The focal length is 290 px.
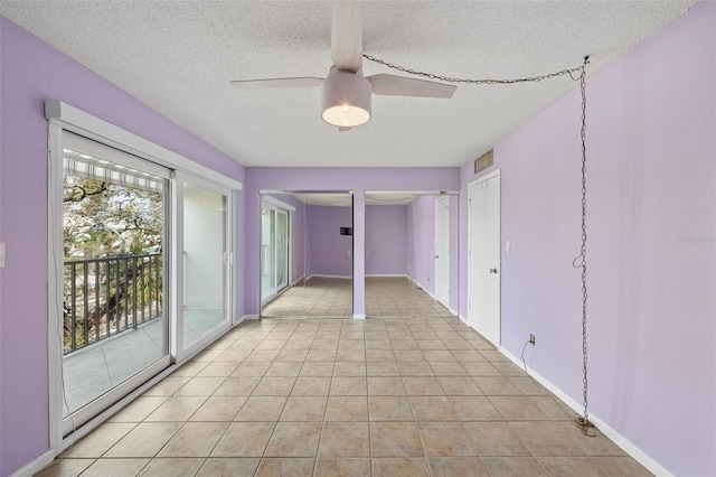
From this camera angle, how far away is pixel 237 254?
4.40 metres

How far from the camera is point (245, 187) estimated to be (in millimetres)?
4664

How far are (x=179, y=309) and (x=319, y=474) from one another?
217 cm

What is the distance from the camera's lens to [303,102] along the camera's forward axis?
8.00 ft

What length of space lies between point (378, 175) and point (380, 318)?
7.50 ft

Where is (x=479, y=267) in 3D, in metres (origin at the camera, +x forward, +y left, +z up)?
(3.94, -1.65, -0.39)

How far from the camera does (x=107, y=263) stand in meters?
3.08

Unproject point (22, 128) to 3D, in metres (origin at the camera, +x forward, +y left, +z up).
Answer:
(1.57, 1.82, 0.60)

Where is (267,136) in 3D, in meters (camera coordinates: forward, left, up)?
(3.23, 1.01, 1.14)

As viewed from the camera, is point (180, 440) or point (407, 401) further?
point (407, 401)

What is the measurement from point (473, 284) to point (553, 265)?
1.70m

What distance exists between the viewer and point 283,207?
6.31 m

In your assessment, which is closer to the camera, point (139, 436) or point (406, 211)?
point (139, 436)

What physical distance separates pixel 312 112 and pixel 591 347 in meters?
2.89

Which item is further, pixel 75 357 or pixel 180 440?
pixel 75 357

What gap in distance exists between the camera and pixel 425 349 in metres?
3.35

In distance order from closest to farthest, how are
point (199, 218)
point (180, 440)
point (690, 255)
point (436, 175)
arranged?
1. point (690, 255)
2. point (180, 440)
3. point (199, 218)
4. point (436, 175)

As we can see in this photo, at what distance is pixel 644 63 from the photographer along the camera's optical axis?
1.66m

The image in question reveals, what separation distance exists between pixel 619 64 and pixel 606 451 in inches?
94.8

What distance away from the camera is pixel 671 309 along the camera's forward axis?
60.2 inches

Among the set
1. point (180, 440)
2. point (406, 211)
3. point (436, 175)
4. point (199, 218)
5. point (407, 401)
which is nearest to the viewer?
point (180, 440)

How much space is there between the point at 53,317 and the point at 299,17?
7.25ft

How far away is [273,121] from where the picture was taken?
9.27 feet
